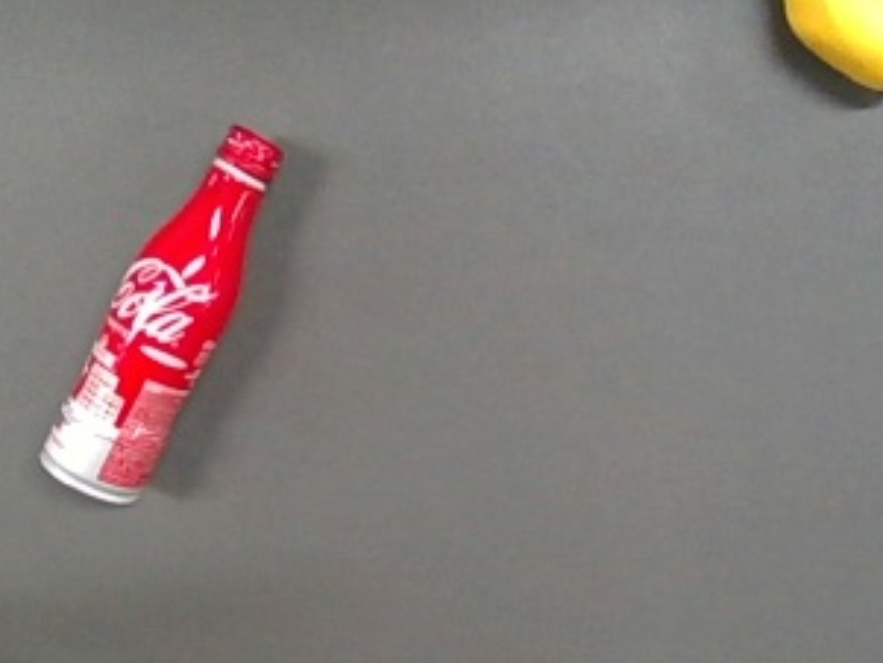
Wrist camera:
**Question:** depth from camera for the bottle
**Answer:** 516 mm

**Question:** Give me the longest visible dimension of the bottle.
**Answer:** 185 mm

**Question:** In the real world, how wide is the bottle?
**Answer:** 51 mm

